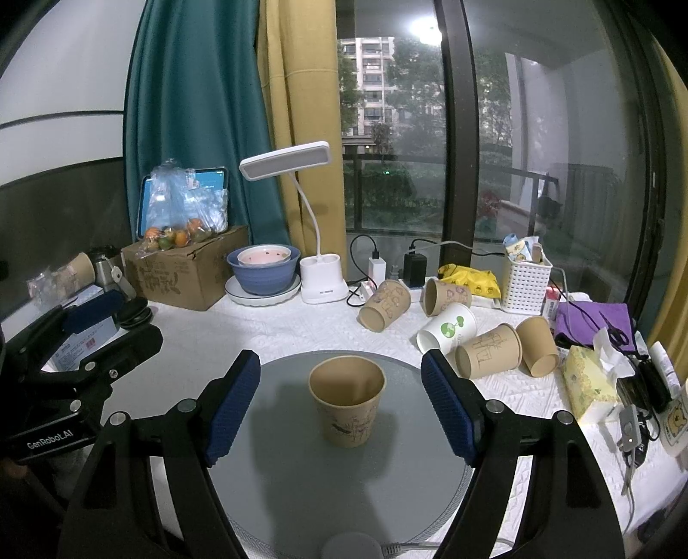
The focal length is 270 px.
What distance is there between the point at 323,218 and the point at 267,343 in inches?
11.50

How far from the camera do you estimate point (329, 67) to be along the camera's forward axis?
0.399 metres

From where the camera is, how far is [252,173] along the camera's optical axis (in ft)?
1.334

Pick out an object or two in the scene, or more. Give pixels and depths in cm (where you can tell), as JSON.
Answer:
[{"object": "curtains", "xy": [193, 129], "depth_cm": 53.3}, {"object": "grey round mat", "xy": [300, 495], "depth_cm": 18.9}, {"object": "upright cup", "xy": [348, 402]}]

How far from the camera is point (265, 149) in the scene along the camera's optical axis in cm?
50.1

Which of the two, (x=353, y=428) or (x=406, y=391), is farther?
(x=406, y=391)

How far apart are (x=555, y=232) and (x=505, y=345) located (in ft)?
1.833

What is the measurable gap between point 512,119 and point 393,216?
0.442m

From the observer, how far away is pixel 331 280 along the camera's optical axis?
590 mm

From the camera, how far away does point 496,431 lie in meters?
0.060

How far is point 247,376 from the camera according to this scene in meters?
0.099

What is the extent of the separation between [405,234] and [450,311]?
1.148ft

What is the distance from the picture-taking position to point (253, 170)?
401mm

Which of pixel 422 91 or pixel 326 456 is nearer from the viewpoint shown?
pixel 326 456

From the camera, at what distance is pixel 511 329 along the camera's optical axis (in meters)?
0.315

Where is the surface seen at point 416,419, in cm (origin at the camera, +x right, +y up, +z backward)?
(9.1, -16.4, -27.7)

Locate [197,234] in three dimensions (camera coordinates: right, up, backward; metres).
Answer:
(-0.320, 0.106, -0.528)

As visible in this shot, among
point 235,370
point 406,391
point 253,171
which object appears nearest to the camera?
point 235,370
